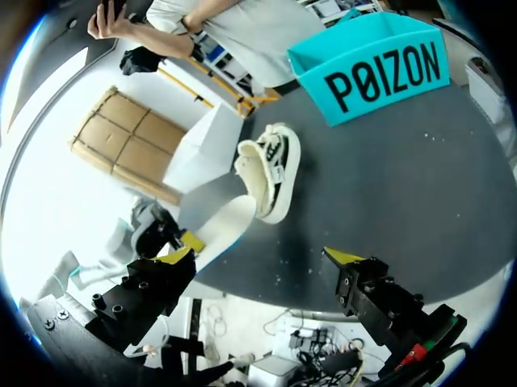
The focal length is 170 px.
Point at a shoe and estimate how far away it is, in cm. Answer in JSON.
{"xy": [266, 164], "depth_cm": 32.5}
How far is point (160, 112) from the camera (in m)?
1.503
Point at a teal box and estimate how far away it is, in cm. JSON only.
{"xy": [358, 74], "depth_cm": 23.2}
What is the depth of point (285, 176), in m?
0.361
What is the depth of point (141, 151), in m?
1.287
